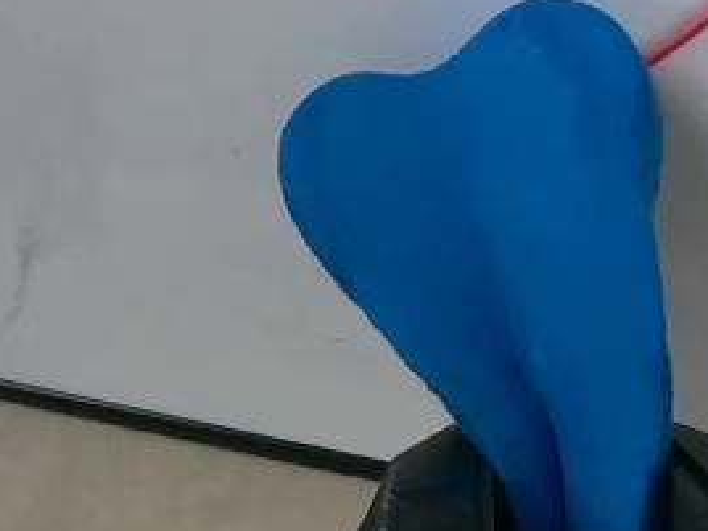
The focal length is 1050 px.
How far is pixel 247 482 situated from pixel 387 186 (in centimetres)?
7.2

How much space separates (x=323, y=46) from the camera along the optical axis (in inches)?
4.55

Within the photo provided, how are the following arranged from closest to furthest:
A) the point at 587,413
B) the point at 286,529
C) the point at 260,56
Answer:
the point at 587,413 < the point at 260,56 < the point at 286,529

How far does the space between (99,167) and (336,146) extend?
0.045 metres

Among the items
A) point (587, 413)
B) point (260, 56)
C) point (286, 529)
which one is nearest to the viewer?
point (587, 413)

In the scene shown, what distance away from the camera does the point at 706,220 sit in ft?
0.367

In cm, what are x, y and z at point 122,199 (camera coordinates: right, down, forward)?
(-2.8, -0.8, 13.4)

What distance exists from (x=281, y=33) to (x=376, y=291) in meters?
0.038

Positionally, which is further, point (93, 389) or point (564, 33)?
point (93, 389)

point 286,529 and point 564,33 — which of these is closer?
point 564,33

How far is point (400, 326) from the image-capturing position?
9.0 cm

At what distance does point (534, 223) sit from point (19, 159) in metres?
0.074

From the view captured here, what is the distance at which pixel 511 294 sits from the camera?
0.088 meters

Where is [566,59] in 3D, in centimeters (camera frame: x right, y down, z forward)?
(1.9, -1.8, 9.1)

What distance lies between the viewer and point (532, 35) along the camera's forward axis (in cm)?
9.3

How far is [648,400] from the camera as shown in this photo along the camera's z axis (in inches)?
3.24

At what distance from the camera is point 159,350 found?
14.9cm

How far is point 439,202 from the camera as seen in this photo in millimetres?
93

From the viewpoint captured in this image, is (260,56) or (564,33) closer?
(564,33)

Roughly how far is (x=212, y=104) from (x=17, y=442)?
0.069 m

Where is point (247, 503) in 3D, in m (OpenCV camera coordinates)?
(-0.015, 0.035, 0.151)

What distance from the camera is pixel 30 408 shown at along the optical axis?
163 millimetres
